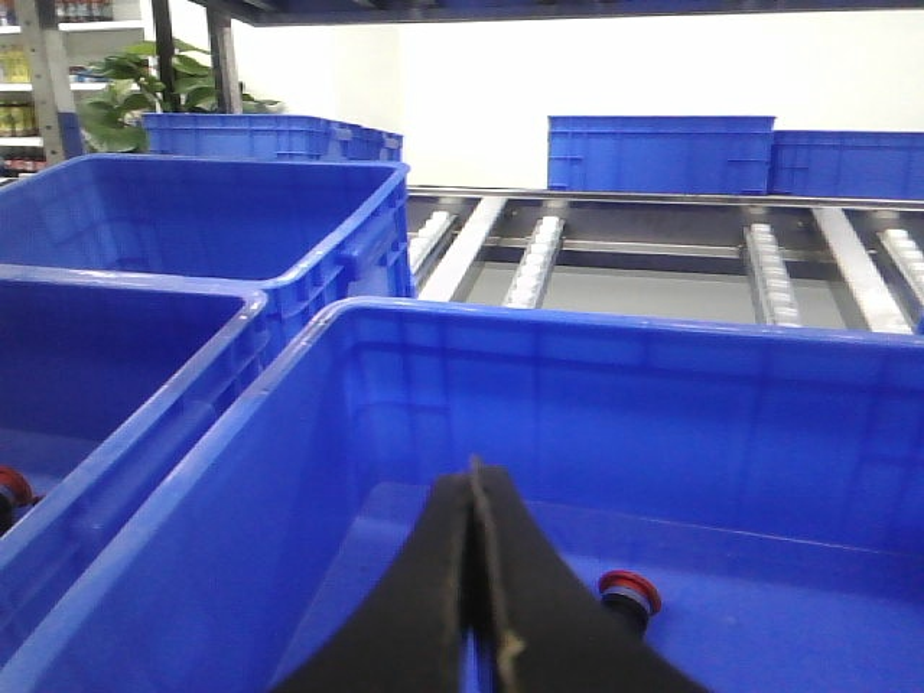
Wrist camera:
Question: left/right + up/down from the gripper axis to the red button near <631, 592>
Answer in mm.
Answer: Go 99 millimeters to the right and 227 millimeters down.

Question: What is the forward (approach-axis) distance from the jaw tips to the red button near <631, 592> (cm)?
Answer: Still 25.0 centimeters.

